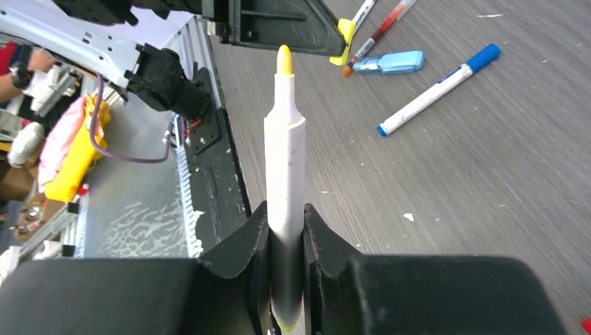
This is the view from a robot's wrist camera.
Is it the point at [277, 225] or the point at [244, 271] that's closer to the camera? Reply in plain English. The point at [244, 271] is closest.
Now find how far the point at [266, 68] is from the point at [277, 225]. Reply in plain English. I get 464 millimetres.
what depth is the point at [412, 149] at
Reply in plain English. Somewhere near 333 millimetres.
Depth reading at the point at [341, 232]? Reply in plain English. I'd estimate 348 millimetres.
Could you estimate how far the point at [147, 103] is from the camera? Reply in plain English. Roughly 499 millimetres.
